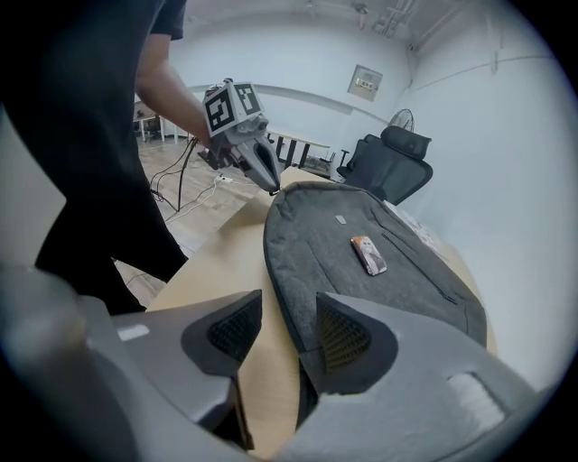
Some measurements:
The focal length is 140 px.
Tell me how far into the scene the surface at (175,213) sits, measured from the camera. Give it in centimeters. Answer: 111.7
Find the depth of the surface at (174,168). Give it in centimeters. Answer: 165.9
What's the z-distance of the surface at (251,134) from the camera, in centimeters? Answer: 20.4
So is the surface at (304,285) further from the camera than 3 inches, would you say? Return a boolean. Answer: True
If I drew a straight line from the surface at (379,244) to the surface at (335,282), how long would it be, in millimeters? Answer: 133
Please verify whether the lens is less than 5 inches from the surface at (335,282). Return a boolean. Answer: False
